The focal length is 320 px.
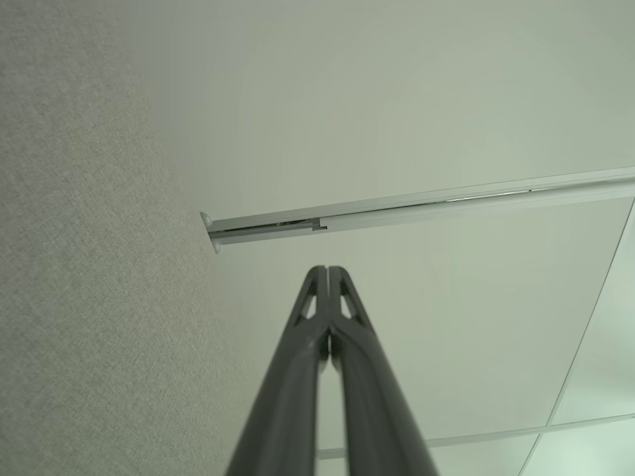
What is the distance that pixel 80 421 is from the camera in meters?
0.17

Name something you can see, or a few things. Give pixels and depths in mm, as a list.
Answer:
- pale rail (473,198): 753 mm
- grey fabric (10,265): 155 mm

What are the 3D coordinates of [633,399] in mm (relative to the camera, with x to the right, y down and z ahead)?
(1249, 639, 1118)

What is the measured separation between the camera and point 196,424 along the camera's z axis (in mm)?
291

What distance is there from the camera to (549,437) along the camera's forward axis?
1189mm

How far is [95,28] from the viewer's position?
0.850ft

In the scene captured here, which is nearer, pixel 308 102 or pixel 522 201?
pixel 308 102

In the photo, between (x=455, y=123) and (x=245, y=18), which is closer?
(x=245, y=18)

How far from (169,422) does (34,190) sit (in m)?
0.19

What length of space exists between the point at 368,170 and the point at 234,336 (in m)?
0.46

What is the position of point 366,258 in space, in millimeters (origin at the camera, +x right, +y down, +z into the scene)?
(127, 54, 822)

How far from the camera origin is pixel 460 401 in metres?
1.12

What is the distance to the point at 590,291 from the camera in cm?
88.7

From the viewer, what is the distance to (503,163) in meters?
0.71

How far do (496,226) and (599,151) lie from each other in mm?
282

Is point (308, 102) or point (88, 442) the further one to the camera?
point (308, 102)

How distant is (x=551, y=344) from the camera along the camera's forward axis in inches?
38.90

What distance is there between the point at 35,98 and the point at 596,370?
156.1 centimetres
